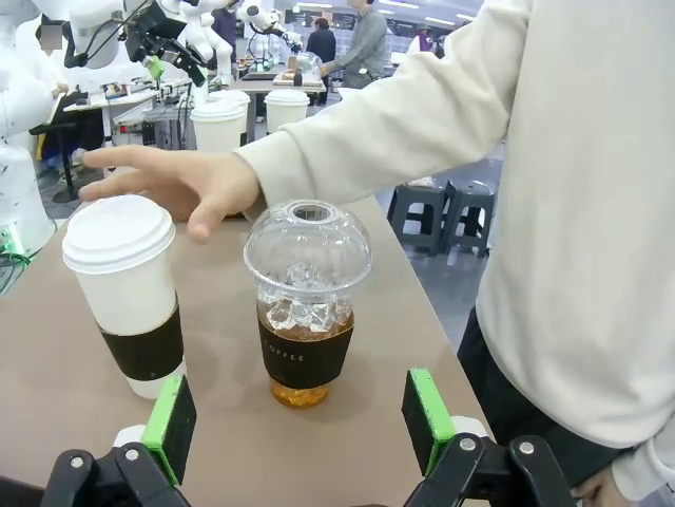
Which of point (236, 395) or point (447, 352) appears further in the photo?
point (447, 352)

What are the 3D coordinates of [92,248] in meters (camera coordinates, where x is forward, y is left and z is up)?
(0.214, 0.161, 0.009)

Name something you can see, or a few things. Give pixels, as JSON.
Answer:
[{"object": "person", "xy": [365, 41]}]

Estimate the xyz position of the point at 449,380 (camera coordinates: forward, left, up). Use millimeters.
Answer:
(358, -111, -118)

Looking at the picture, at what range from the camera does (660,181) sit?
0.693 feet

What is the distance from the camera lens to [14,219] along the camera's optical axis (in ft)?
2.115

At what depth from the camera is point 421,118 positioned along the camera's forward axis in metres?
0.352

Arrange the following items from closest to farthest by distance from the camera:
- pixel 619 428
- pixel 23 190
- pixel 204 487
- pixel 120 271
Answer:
pixel 120 271 → pixel 204 487 → pixel 619 428 → pixel 23 190

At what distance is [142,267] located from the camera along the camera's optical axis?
0.235 meters

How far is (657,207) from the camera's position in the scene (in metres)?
0.218

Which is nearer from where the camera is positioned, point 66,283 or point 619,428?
point 619,428

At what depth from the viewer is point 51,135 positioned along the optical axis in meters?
2.698

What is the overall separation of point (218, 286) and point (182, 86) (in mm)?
2481

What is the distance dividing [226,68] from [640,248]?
2866 millimetres

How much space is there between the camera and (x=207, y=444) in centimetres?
27.9

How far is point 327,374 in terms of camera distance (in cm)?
29.5

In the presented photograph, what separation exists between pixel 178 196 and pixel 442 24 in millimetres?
5943

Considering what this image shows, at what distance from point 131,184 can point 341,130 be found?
208 millimetres
